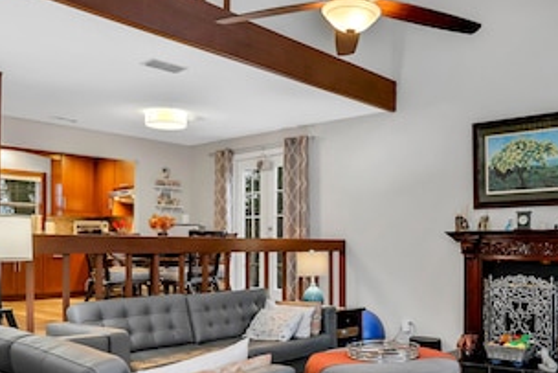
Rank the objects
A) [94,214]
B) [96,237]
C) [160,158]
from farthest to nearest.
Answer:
[94,214] > [160,158] > [96,237]

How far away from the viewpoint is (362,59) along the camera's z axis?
6.37 metres

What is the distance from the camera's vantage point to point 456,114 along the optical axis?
6072mm

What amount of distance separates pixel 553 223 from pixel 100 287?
4.53 metres

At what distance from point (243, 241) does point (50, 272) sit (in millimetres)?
5267

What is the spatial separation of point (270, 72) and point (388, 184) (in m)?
2.04

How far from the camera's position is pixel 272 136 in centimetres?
792

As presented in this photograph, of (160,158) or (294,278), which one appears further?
(160,158)

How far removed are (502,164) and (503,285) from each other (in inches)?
45.4

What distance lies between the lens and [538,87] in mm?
5464

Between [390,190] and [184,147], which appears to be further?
[184,147]

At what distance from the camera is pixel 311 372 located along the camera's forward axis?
3724mm

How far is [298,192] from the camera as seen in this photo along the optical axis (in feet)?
24.2

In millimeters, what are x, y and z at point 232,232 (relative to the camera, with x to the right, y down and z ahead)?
(-606, 644, 8429)

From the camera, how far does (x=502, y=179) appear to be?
5616mm

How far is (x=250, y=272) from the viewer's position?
8.08 metres

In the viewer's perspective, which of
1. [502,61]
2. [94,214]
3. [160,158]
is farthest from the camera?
[94,214]

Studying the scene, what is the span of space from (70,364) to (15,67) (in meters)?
3.86

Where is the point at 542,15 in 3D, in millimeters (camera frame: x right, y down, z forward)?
(2423, -1562, 5505)

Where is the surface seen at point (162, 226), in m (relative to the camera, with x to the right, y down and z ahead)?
(-1.38, 0.51, 7.64)

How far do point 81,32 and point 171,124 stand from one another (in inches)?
91.5

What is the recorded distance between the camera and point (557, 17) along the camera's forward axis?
540 cm

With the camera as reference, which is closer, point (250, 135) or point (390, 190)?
point (390, 190)
